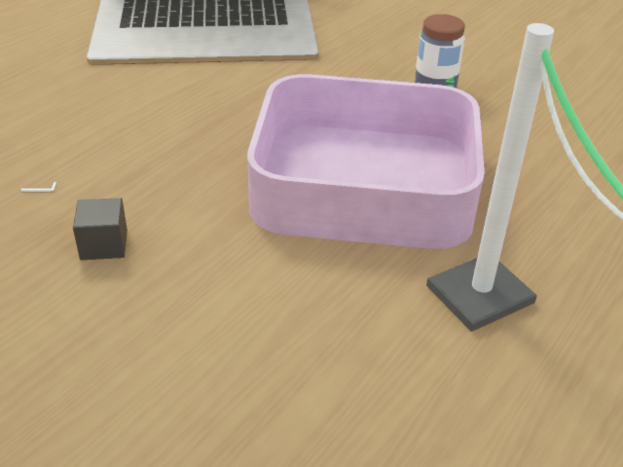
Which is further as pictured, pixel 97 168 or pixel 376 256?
pixel 97 168

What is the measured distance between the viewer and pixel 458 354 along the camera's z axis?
0.760 m

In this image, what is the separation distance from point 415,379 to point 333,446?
0.106 meters

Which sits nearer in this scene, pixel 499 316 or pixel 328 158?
pixel 499 316

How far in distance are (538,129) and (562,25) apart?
1.098 ft

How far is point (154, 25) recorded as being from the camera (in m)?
1.244

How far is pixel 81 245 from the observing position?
0.833 meters

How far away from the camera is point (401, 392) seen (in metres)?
0.724

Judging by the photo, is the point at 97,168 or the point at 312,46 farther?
the point at 312,46

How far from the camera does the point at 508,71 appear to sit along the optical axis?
3.895 ft

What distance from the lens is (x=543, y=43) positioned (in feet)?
2.057

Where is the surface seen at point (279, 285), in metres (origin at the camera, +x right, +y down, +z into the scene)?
(-0.033, 0.054, 0.826)

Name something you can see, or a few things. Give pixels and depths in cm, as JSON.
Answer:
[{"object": "laptop", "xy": [201, 31], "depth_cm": 123.5}, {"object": "jar", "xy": [440, 51], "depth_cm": 106.8}]

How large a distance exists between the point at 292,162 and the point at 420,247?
209mm

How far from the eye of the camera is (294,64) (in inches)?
46.71

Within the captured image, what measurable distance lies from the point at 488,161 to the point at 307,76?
0.831ft

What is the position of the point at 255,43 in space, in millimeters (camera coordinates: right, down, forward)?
(-85, -289, 1210)

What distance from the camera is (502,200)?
0.729m
